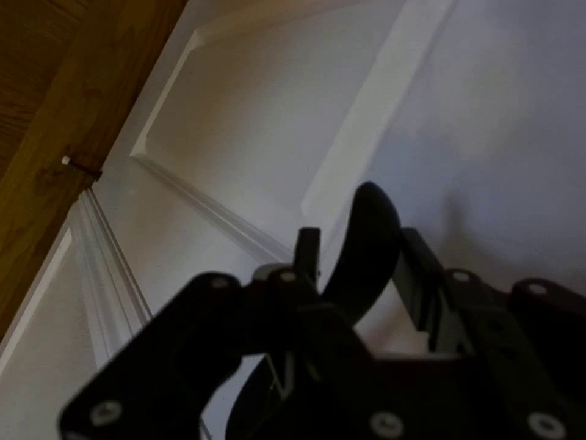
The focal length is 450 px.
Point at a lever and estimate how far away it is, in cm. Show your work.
Pixel: (368, 238)
Edge pixels: (342, 247), (395, 264)
Size in pixels = sqrt((395 - 342)**2 + (264 - 247)**2) = 56 px
Actual size ~ 2.1 cm
Depth = focal length * actual size / size in pixels = 450 * 2.1 / 56 = 16.9 cm
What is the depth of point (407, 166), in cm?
24.5
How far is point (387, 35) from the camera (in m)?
0.311
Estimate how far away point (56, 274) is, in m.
0.860
